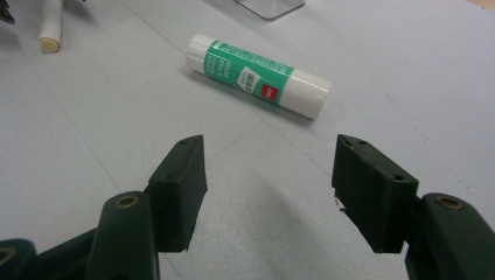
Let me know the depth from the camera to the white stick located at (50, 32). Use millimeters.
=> Roughly 188mm from the viewpoint.
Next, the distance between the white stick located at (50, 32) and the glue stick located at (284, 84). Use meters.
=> Just about 0.18m.
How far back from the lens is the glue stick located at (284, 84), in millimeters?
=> Looks like 155mm.
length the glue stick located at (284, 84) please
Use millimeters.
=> Around 94mm, longest side.
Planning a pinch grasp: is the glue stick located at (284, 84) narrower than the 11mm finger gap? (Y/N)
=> N
